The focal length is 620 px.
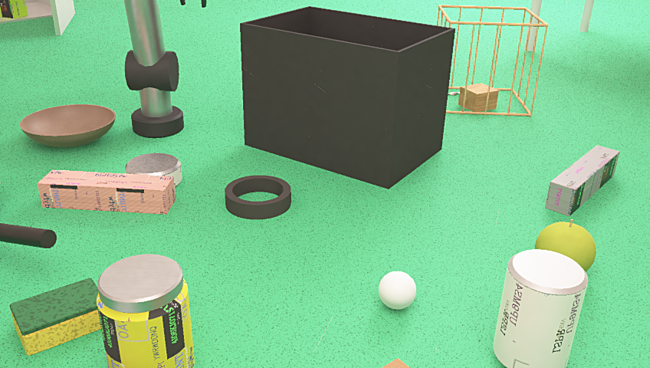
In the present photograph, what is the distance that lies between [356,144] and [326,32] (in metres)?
0.298

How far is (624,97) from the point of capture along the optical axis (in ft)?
4.678

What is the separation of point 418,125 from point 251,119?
29.7 centimetres

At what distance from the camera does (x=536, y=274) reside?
58.5 centimetres

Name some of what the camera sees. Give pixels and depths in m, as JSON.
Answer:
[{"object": "box", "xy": [107, 192], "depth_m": 0.883}, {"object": "bowl", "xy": [68, 124], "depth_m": 1.173}, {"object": "block", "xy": [478, 97], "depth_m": 1.301}]

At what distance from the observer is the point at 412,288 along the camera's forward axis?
0.692 meters

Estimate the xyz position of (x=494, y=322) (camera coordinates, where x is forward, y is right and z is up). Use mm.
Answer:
(692, 190, -155)

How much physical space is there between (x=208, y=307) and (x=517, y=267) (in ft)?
1.123

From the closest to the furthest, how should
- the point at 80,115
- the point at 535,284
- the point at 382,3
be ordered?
the point at 535,284
the point at 80,115
the point at 382,3

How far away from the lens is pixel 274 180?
947mm

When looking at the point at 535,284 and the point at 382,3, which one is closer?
the point at 535,284

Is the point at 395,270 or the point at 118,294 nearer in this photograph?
the point at 118,294

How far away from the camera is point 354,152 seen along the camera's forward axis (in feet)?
3.258

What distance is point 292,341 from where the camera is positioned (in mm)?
656

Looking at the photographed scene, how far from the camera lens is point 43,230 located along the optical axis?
704 millimetres

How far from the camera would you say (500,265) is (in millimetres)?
794

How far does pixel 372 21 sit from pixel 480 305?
591 millimetres

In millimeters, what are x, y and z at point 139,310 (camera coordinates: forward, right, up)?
(535, -160, -110)
